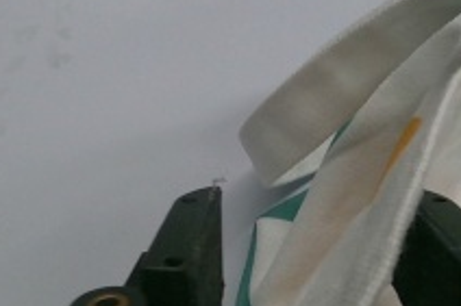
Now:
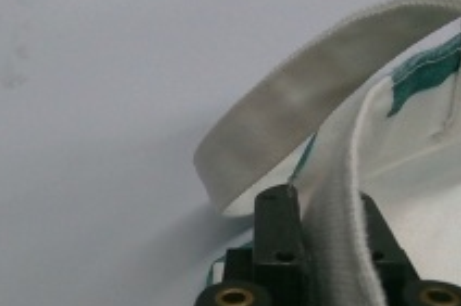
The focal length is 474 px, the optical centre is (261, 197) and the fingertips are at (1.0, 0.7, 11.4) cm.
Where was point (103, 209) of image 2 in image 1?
[153, 181]
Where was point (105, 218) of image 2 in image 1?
[155, 189]
